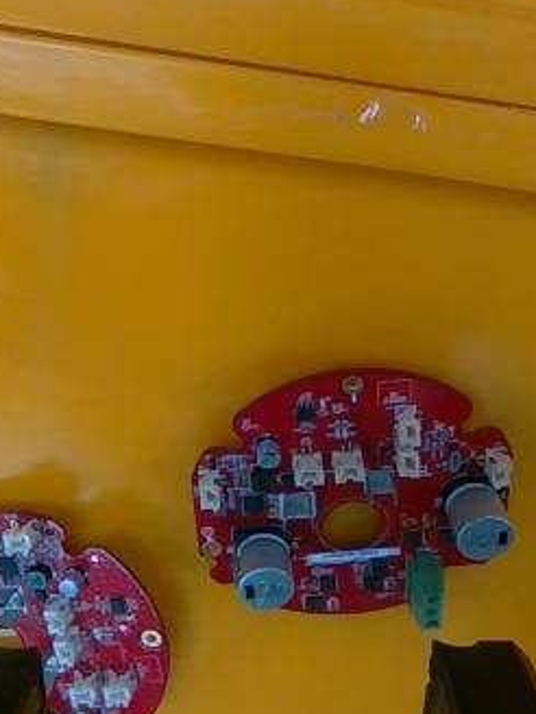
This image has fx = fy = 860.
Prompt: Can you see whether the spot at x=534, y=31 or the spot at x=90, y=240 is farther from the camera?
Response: the spot at x=90, y=240

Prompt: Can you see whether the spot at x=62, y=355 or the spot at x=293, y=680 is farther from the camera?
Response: the spot at x=293, y=680

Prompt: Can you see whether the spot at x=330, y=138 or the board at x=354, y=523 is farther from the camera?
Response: the board at x=354, y=523

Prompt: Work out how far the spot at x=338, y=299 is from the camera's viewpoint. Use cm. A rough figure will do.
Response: approx. 24 cm

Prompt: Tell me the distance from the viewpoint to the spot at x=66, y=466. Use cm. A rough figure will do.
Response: approx. 26 cm

